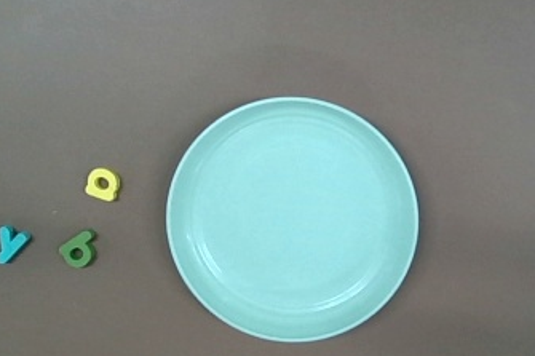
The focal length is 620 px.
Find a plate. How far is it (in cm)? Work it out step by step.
Position in the image: (291, 214)
Endpoints: (166, 219), (417, 219)
Apparent span = 417 - 166 = 251 px
True span ~ 19.7 cm
Distance from the camera = focal length * true span / apparent span = 620 * 19.7 / 251 = 48.7 cm
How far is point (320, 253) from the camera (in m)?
0.51
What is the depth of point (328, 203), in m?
0.50
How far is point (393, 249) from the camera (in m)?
0.50
